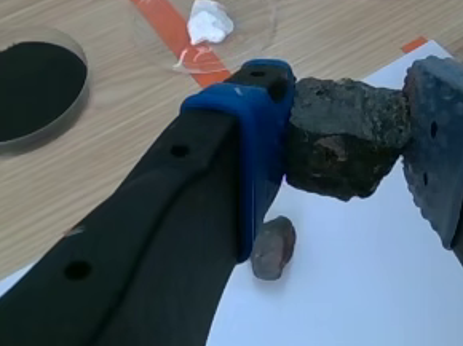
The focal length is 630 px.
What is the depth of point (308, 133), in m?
0.139
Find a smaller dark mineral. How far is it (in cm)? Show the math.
Pixel: (275, 241)
Edges: (263, 280), (284, 218)
Size in pixels = √((284 - 263)² + (280 - 218)²) = 65 px
Real size ≈ 2.9 cm
Depth = focal length × real size / size in pixels = 630 × 2.9 / 65 = 28.1 cm
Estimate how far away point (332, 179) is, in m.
0.146
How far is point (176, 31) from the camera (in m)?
0.392
